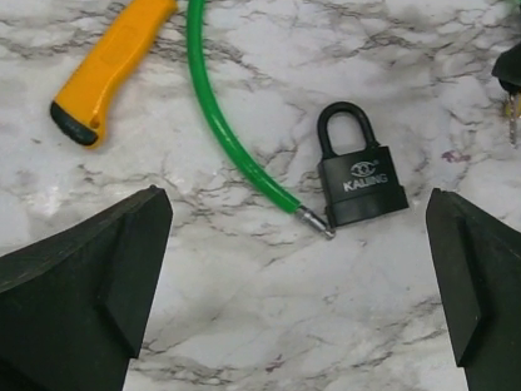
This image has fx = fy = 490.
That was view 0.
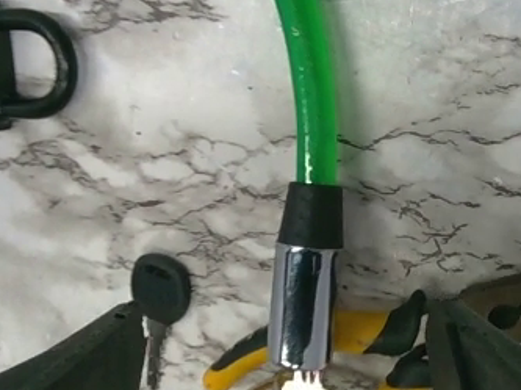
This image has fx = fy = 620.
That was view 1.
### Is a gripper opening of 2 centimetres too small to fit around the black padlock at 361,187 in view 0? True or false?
True

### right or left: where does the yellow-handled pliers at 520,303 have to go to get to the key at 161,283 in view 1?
Left

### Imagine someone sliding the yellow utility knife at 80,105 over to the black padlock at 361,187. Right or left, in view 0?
Right

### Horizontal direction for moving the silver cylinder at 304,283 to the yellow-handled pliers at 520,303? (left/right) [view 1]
Right

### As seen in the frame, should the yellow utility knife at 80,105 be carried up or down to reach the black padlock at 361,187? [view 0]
Down

